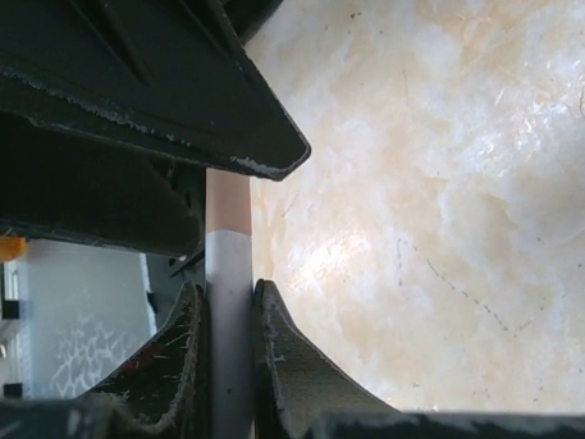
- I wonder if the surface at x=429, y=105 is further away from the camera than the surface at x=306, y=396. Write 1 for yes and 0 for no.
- 1
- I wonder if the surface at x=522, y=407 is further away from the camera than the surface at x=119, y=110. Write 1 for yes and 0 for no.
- 1
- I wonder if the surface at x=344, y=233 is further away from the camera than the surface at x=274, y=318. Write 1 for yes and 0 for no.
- 1
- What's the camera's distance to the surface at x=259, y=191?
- about 37.3 centimetres
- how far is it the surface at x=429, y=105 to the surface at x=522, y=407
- about 14.1 centimetres
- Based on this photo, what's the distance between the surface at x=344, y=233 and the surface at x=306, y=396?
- about 23.2 centimetres
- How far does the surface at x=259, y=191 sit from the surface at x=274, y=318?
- about 25.8 centimetres
